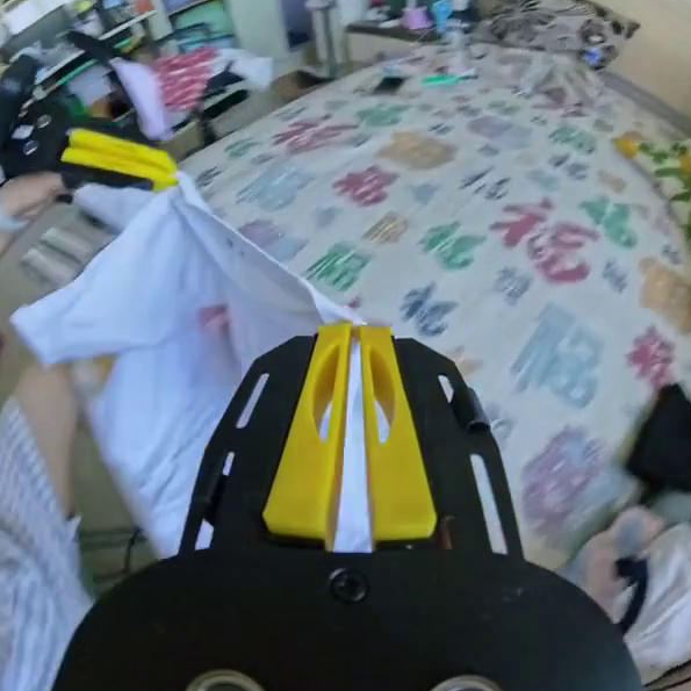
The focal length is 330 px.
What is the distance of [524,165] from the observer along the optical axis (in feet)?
2.265

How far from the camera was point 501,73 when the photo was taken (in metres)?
0.916

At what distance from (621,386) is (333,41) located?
2327 mm

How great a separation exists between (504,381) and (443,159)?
57.5cm

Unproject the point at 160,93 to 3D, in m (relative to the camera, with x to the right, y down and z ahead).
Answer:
(-0.736, -0.976, 0.937)

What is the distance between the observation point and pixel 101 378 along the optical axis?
0.555 m

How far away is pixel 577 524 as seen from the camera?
36.8 centimetres

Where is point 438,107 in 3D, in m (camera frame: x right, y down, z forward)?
(0.293, -0.759, 0.857)

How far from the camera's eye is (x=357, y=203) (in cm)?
67.0

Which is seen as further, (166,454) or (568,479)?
(166,454)

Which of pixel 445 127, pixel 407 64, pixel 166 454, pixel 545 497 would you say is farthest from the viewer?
pixel 407 64

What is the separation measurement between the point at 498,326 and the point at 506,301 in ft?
0.183

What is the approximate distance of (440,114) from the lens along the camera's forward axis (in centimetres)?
83.3

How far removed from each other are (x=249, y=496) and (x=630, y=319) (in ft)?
2.323

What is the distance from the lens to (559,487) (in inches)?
15.54

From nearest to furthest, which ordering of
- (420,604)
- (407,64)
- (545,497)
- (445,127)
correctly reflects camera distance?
(420,604) → (545,497) → (445,127) → (407,64)

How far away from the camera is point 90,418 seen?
0.539m

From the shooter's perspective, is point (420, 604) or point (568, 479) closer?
point (420, 604)

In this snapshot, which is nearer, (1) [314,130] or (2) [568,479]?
(2) [568,479]

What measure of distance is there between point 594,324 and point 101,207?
1091 mm

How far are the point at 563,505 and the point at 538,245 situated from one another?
0.479 m

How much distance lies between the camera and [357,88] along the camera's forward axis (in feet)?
3.158

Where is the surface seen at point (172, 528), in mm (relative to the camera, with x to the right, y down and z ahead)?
(-273, 288, 430)
